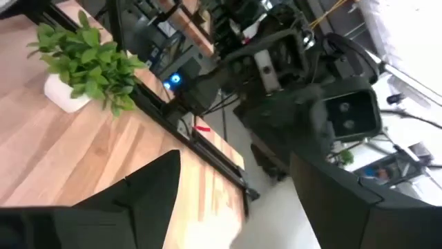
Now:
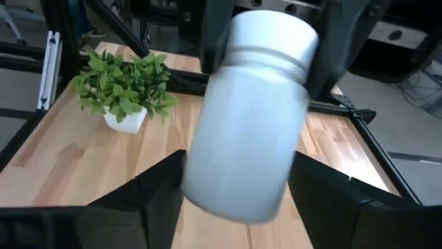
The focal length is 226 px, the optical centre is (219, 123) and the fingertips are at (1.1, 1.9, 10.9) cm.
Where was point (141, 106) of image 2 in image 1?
[103, 96]
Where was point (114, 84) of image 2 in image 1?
[97, 65]
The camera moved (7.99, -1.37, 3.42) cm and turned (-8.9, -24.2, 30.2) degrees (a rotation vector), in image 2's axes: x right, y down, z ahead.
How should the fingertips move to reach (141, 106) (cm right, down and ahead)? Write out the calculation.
Same point in image 1: (103, 96)
Lens distortion: small
Corrected for the turn = (103, 96) rotated by (8.9, 24.2, -30.2) degrees = (196, 99)
Disparity in x = 196 − 141 = 55 px
Pixels from centre = 196 − 219 = -23 px
Depth = (focal length × move right − pixels from centre × move ahead) / disparity = (226 × 7.99 − (-23) × 3.42) / 55 = (1805.74 − (-78.66)) / 55 = 1884.4 / 55 = 34.3 cm
Right of the camera = (x − centre x) × depth / focal length = (141 − 219) × 34.3 / 226 = -11.8 cm
Down from the camera = (y − centre y) × depth / focal length = (106 − 123) × 34.3 / 226 = -2.6 cm
From the fingertips = (right, down, depth) − fingertips = (-11.8, -2.6, 34.3) − (1.1, 1.9, 10.9) = (-12.9, -4.5, 23.4) cm
If I closed now, would that point be between the fingertips? no
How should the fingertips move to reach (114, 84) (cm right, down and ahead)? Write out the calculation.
Same point in image 1: (97, 65)
Lens distortion: small
Corrected for the turn = (97, 65) rotated by (8.9, 24.2, -30.2) degrees = (178, 78)
Disparity in x = 178 − 114 = 64 px
Pixels from centre = 178 − 219 = -41 px
Depth = (focal length × move right − pixels from centre × move ahead) / disparity = (226 × 7.99 − (-41) × 3.42) / 64 = (1805.74 − (-140.22)) / 64 = 1945.96 / 64 = 30.4 cm
Right of the camera = (x − centre x) × depth / focal length = (114 − 219) × 30.4 / 226 = -14.1 cm
Down from the camera = (y − centre y) × depth / focal length = (84 − 123) × 30.4 / 226 = -5.2 cm
From the fingertips = (right, down, depth) − fingertips = (-14.1, -5.2, 30.4) − (1.1, 1.9, 10.9) = (-15.2, -7.1, 19.5) cm
If I closed now, would that point be between the fingertips? no
